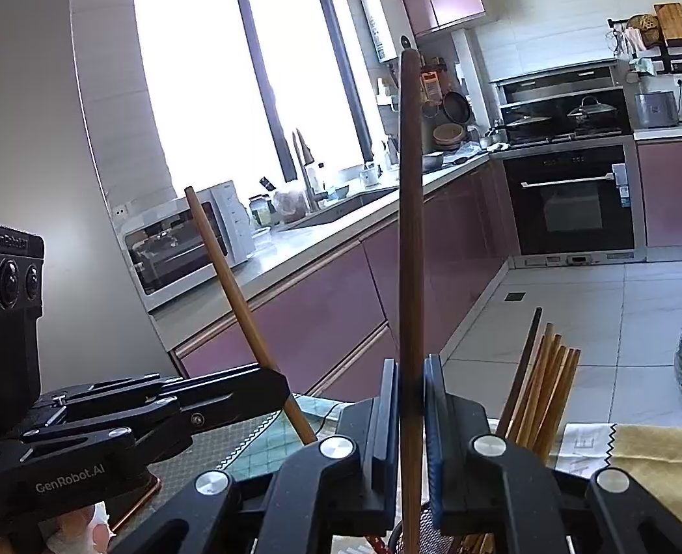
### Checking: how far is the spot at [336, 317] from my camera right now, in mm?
About 1227mm from the camera.

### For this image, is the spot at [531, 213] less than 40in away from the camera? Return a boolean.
false

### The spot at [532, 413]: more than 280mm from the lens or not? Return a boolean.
false

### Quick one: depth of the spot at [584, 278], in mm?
I'd say 2010mm.

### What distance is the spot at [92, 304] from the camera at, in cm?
62.0cm from the camera.

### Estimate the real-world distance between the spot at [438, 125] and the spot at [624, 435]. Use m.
approx 2.757m

